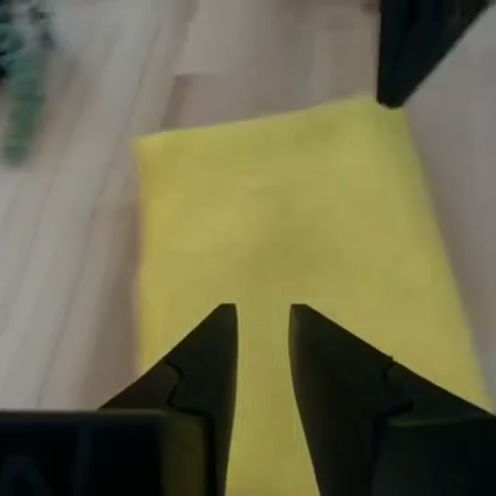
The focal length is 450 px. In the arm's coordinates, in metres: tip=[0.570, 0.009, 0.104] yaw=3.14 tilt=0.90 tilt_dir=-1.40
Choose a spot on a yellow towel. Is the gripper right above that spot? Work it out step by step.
Yellow towel: at (290, 221)
Spot straight below the gripper: (303, 412)
Gap right in the image ≈ 0.002 m
Gap up in the image ≈ 0.094 m
Image right, in the arm's axes = (cos(yaw), sin(yaw)) = (cos(3.14), sin(3.14)) = (-1.000, 0.002)
Image up, in the arm's axes = (-sin(yaw), cos(yaw)) = (-0.002, -1.000)
Move = gap right * image right + gap up * image up = 0.002 * (-1.000, 0.002) + 0.094 * (-0.002, -1.000) = (-0.002, -0.094) m
Target = tip + move = (0.570, 0.009) + (-0.002, -0.094) = (0.568, -0.085) m
Distance to move = sqrt((-0.002)^2 + (-0.094)^2) = 0.094 m
Lined up (within 0.02 m)? 0.094 >= 0.02, so no
